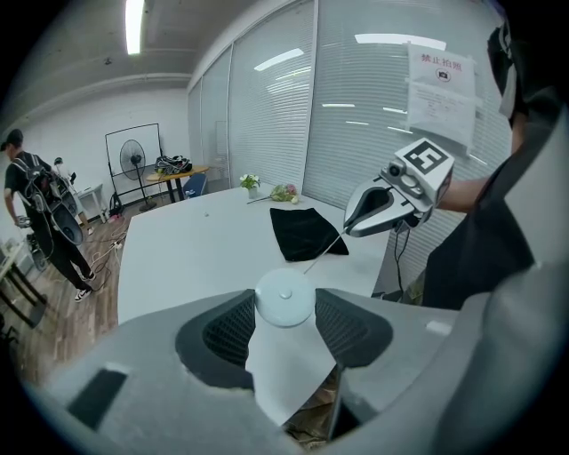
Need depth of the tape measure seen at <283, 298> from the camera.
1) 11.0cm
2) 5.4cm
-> 1)
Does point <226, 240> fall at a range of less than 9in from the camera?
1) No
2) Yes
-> 1)
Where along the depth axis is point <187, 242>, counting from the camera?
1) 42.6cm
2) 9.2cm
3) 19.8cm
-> 1)
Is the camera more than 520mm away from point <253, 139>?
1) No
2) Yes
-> 2)
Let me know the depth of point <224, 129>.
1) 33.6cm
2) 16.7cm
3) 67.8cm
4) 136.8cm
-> 4)
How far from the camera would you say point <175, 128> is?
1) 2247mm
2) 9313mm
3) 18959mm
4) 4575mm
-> 1)
